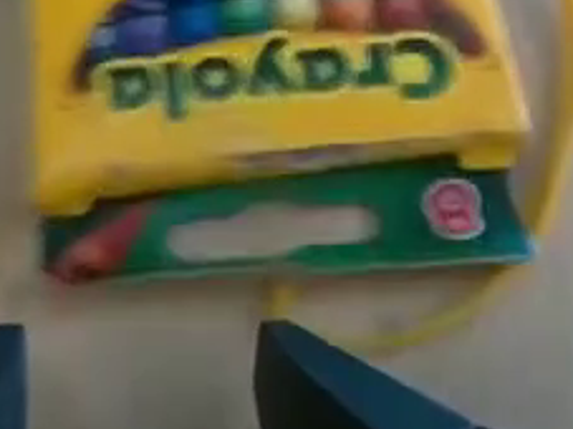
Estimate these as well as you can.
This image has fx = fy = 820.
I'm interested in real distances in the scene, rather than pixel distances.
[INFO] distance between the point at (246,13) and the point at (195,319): 1.8 in.
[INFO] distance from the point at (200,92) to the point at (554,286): 2.2 in.
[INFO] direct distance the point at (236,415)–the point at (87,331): 1.0 in.
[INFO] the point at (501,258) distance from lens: 4.9 in.
